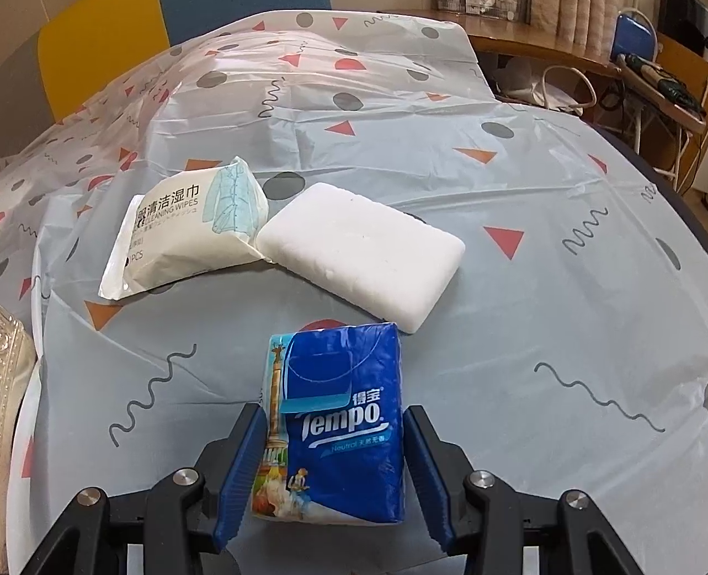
The blue Tempo tissue pack at (335, 429) and the patterned tablecloth at (562, 324): which one is nearer to the camera? blue Tempo tissue pack
How much is the distance from the white sponge at (363, 255) to the blue Tempo tissue pack at (335, 429) in cm? A rough figure will do. 9
please estimate depth for the white sponge at (363, 255)
Give it in cm. A rough figure will do. 16
Checking: how far is the surface at (368, 479) from my camera right now in cm? A rough figure will do. 9
